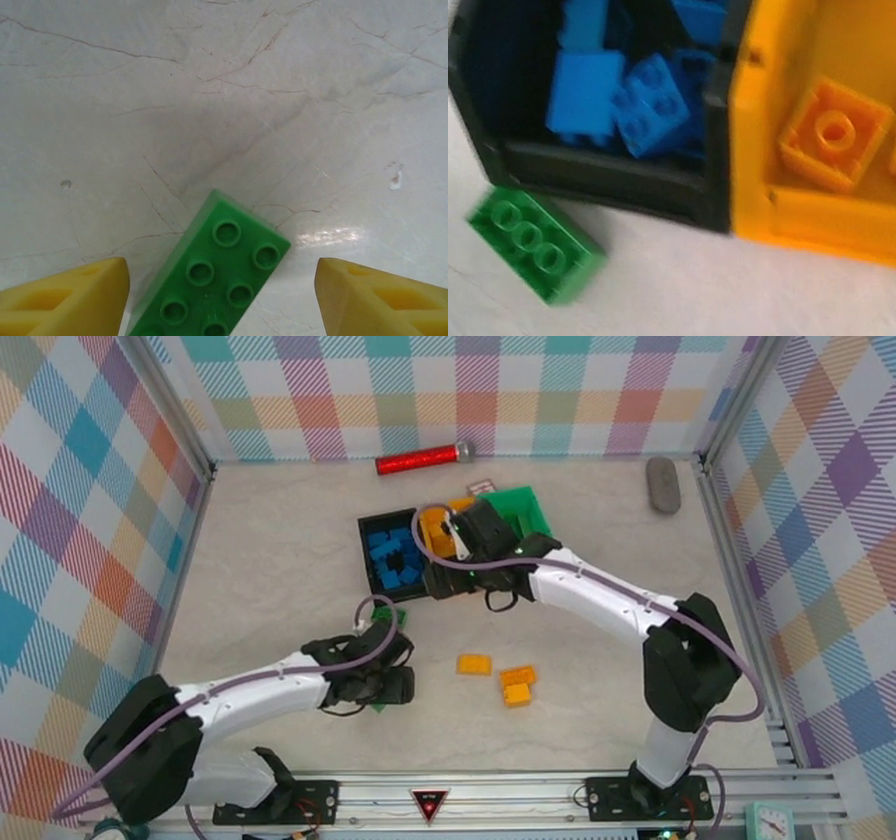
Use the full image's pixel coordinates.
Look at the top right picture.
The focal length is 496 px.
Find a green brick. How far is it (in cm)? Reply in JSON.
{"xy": [533, 244], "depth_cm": 23.6}
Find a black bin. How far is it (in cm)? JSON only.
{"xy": [482, 87], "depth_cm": 20.6}
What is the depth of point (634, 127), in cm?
20.7
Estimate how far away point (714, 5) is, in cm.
21.0
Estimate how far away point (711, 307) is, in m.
0.23
